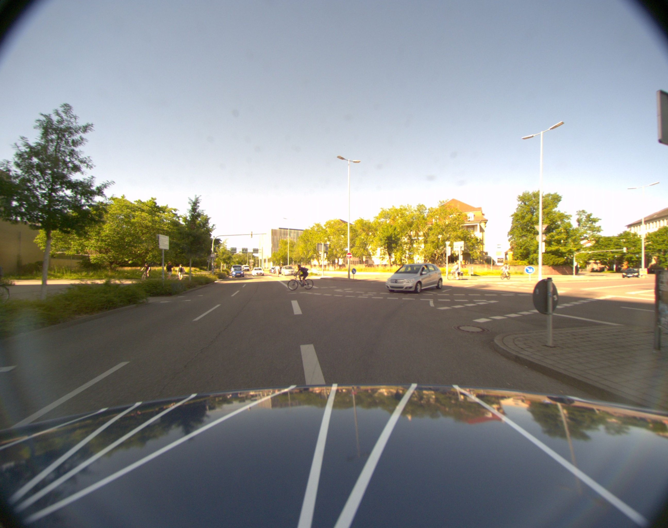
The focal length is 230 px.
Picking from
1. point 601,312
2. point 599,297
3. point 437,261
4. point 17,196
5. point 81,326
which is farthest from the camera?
point 437,261

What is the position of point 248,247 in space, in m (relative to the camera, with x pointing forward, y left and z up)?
(73.88, 27.31, 6.13)

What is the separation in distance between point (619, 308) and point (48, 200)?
727 inches

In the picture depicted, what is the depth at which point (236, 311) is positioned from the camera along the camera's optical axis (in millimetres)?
8888

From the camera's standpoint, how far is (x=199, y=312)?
8.70 metres

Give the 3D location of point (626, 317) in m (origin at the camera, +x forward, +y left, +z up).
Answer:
(6.92, -8.60, -1.50)

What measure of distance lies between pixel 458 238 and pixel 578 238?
2653cm

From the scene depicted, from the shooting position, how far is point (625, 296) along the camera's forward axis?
10.9 metres

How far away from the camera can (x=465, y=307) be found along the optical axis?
29.6ft

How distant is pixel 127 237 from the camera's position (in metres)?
21.2

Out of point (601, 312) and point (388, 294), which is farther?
point (388, 294)

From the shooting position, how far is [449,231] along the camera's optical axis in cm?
6486

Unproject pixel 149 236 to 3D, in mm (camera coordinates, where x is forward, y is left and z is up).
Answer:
(27627, 21852, 3524)

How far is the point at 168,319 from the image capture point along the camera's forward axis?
25.4 feet

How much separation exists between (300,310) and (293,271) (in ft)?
98.1

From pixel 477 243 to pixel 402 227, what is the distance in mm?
19838

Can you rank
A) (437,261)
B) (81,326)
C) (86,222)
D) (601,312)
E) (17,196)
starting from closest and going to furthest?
(17,196) < (81,326) < (86,222) < (601,312) < (437,261)

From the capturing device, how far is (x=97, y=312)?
765cm

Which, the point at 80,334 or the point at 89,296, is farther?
the point at 89,296

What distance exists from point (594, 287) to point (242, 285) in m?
26.3

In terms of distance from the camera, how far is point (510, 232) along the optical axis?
78.5 m

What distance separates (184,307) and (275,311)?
4.19 meters

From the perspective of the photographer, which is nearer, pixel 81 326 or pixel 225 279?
pixel 81 326
